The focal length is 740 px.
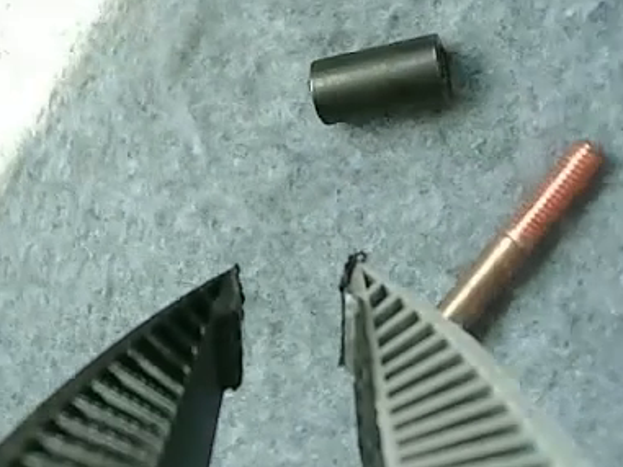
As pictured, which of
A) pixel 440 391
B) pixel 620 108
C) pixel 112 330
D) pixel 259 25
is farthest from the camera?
pixel 112 330

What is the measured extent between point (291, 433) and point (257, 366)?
0.073ft

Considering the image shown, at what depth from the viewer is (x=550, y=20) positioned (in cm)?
18.8

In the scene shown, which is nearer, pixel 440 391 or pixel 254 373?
pixel 440 391

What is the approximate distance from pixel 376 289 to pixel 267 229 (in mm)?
97

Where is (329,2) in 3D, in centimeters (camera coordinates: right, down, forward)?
(0.5, -6.5, 20.4)

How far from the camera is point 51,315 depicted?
0.247m

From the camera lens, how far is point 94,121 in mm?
232

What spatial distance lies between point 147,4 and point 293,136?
62 millimetres

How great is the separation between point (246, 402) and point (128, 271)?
0.182ft

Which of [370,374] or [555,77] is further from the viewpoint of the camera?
[555,77]

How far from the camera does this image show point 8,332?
0.253 metres

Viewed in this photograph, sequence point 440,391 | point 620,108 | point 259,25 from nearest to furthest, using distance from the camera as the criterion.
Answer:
point 440,391
point 620,108
point 259,25

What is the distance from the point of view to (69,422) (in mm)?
93

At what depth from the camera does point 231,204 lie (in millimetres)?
222

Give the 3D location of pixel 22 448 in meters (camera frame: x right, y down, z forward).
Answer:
(-0.034, 0.025, 0.088)

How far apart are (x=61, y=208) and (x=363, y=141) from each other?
10.4 centimetres

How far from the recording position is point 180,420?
0.323 feet

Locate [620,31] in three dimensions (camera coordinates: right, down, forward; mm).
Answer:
(77, -50, 184)

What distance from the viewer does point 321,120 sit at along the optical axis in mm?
210

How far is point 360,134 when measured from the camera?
20.7 cm

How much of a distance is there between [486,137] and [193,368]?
11.9 centimetres

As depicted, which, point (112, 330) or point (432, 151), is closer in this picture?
point (432, 151)
